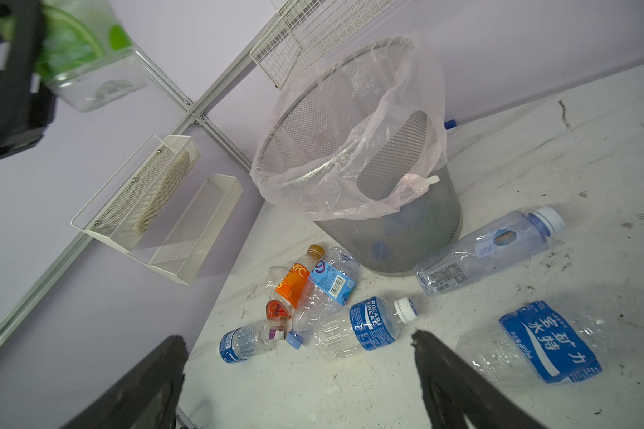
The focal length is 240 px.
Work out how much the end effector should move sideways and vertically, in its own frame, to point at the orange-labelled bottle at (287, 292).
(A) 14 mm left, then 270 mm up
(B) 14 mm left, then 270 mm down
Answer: B
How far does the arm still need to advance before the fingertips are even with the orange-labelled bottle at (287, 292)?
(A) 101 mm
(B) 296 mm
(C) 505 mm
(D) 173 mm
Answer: B
